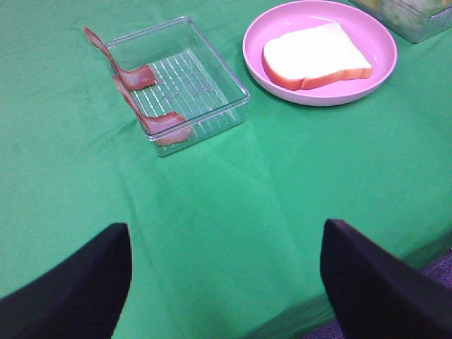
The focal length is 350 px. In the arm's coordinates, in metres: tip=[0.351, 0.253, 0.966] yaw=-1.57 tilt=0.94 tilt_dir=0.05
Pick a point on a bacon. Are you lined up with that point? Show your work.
Bacon: pixel (140, 78)
Spot straight below the gripper: (233, 331)
Offset right in the picture: about -0.132 m
Offset up in the picture: about 0.328 m
Picture right, in the arm's axes = (cos(yaw), sin(yaw)) = (cos(-1.57), sin(-1.57)) = (0.001, -1.000)
Picture up, in the arm's axes = (-sin(yaw), cos(yaw)) = (1.000, 0.001)
Move = offset right * picture right + offset up * picture up = -0.132 * (0.001, -1.000) + 0.328 * (1.000, 0.001) = (0.328, 0.132) m
Target = tip + move = (0.351, 0.253) + (0.328, 0.132) = (0.679, 0.385) m
Distance to move = sqrt(0.328^2 + 0.132^2) = 0.354 m
Lined up (within 0.02 m)? 0.354 >= 0.02, so no
